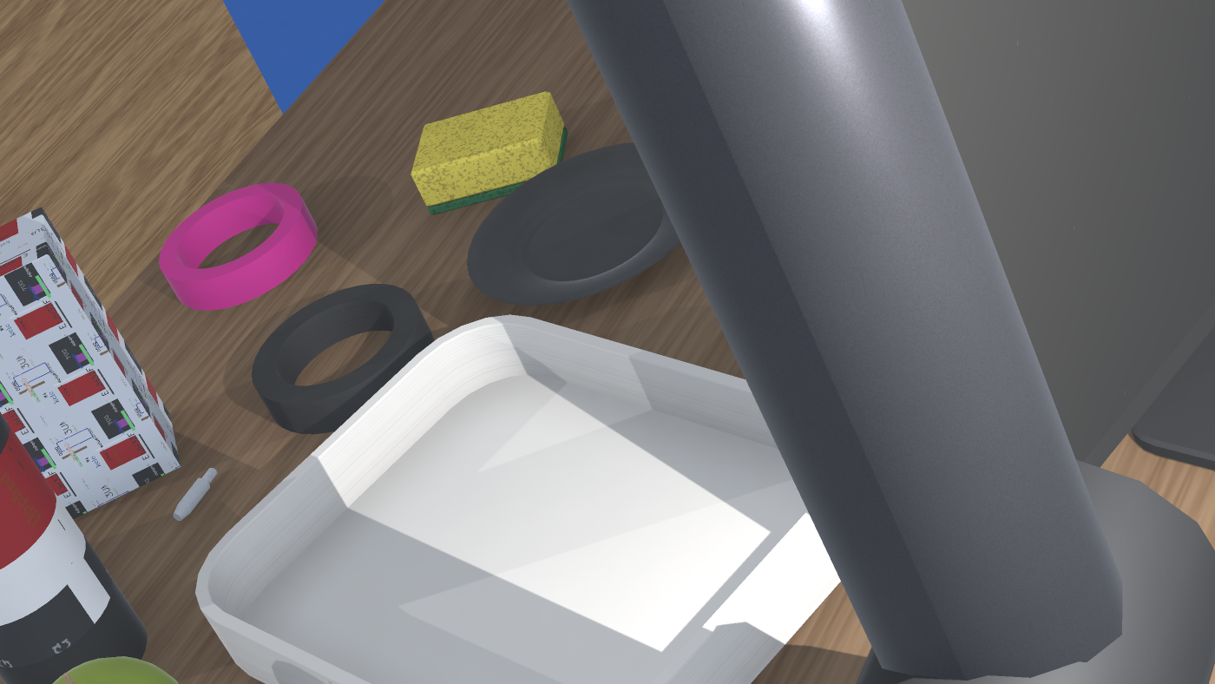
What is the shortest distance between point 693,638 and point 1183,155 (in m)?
0.300

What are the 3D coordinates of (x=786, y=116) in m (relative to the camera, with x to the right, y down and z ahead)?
(0.046, -0.058, 0.604)

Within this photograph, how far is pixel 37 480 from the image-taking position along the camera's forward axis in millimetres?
1188

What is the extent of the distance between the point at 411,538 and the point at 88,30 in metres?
1.871

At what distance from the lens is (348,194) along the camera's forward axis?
1554 millimetres

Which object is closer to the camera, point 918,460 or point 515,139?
point 918,460

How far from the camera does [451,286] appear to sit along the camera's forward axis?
4.657 ft

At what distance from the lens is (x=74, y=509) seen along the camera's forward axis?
1.368 meters

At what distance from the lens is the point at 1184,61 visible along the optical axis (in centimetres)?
91.9

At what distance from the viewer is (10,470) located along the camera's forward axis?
45.91 inches

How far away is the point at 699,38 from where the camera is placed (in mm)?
591

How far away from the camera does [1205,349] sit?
1116mm

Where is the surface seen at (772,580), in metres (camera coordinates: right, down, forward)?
(0.075, 0.107, 1.063)

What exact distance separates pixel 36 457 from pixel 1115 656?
2.562ft

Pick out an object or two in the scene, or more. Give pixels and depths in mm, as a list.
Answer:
- box [73,376]: 1325 mm

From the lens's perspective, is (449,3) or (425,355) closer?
(425,355)

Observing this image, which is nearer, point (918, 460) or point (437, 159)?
point (918, 460)

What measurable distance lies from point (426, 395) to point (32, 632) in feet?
0.816
